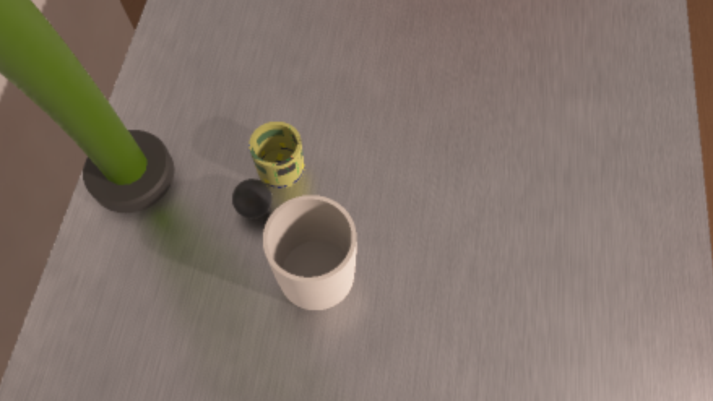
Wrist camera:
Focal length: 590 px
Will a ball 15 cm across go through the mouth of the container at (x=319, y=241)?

no

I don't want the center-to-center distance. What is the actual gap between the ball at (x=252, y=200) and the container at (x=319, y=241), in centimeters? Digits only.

4

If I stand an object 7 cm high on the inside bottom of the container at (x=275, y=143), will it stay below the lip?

no

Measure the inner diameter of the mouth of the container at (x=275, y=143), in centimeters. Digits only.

4

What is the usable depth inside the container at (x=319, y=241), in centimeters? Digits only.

9

